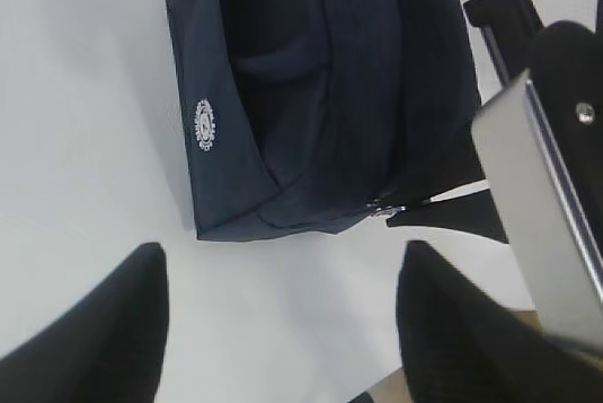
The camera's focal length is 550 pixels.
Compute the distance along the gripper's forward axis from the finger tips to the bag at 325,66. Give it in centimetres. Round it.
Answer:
15 centimetres.
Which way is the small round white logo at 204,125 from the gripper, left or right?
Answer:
Left.
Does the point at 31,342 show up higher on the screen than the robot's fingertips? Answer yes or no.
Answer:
No.
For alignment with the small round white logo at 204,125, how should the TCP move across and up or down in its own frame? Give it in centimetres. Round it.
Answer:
Left 5 centimetres; down 5 centimetres.
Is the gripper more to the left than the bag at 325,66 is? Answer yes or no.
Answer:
Yes.
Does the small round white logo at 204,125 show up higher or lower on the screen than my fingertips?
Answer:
Higher.
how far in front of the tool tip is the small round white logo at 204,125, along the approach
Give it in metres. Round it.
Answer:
0.22 metres.
